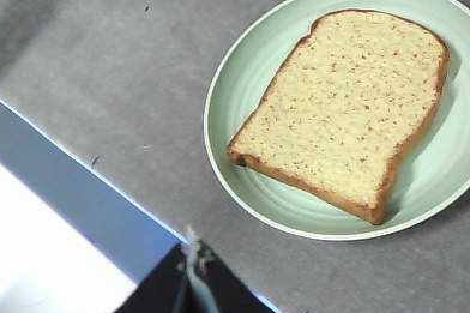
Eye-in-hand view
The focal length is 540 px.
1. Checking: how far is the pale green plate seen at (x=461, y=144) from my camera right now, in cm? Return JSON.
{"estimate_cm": 34.7}
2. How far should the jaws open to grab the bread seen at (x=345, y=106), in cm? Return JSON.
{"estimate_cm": 11.0}
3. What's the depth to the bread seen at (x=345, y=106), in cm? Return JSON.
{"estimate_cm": 36.5}
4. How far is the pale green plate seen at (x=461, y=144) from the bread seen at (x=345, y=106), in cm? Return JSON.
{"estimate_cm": 7.5}
